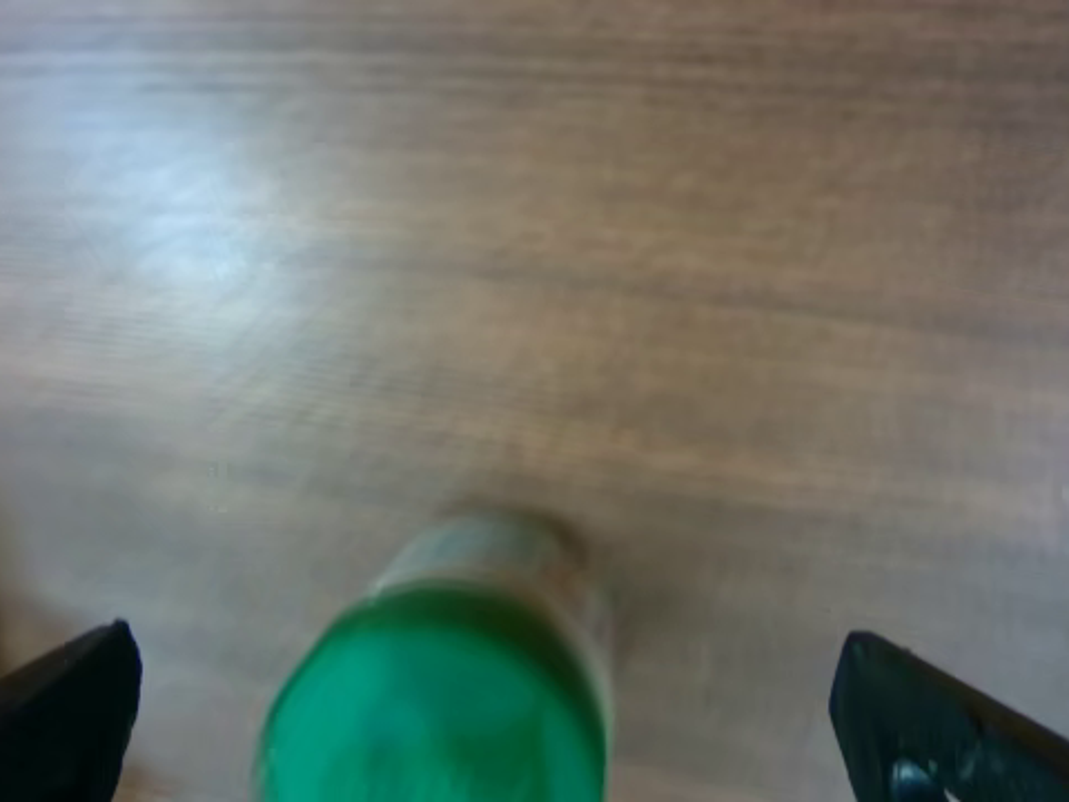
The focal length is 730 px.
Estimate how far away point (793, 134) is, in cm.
18.6
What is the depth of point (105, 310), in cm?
22.6
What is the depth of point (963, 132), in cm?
17.9
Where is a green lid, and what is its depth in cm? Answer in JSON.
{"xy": [435, 705], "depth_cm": 12.5}
